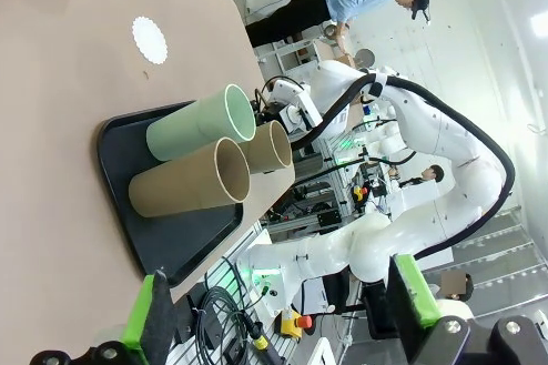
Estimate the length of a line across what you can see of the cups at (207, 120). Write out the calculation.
Physical span ≈ 17.5 cm
Edge pixels: (146, 136), (252, 109)
Span in the image = sqrt((252 - 146)^2 + (136 - 109)^2) = 109 px
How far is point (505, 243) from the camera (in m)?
4.764
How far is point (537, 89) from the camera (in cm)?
367.9
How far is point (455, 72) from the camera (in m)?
4.991
